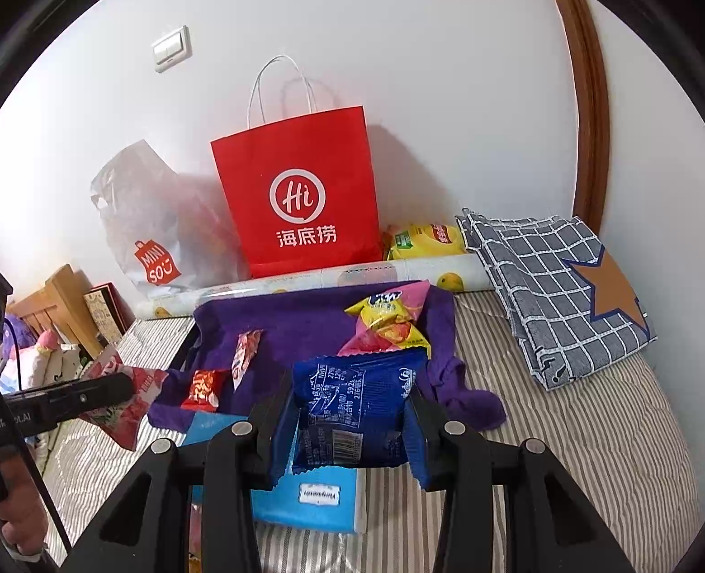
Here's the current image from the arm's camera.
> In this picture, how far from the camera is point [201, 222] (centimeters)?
About 41.4 centimeters
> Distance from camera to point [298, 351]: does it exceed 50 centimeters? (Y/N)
N
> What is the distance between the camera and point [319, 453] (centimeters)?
About 9.7 centimeters
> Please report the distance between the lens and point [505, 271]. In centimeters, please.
About 31.1 centimeters
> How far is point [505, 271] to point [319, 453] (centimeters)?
About 30.8 centimeters
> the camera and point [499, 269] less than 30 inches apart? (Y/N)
Y
